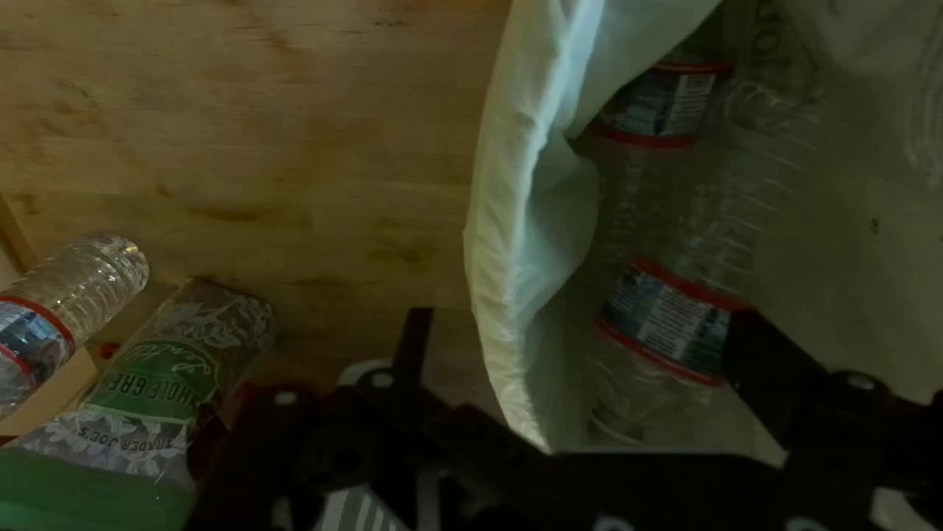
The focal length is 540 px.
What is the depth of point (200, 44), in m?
0.356
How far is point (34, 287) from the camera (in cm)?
38.6
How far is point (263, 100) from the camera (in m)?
0.374
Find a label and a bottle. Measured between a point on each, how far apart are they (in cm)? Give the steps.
Label: pixel (158, 382), depth ~ 37.6 cm
Bottle: pixel (60, 303), depth ~ 38.9 cm
Offset across the image ~ 9.5 cm
Depth offset = 38.9 - 37.6 = 1.3 cm
Distance = sqrt(offset across the image**2 + depth offset**2) = sqrt(9.5**2 + 1.3**2) = 9.6 cm
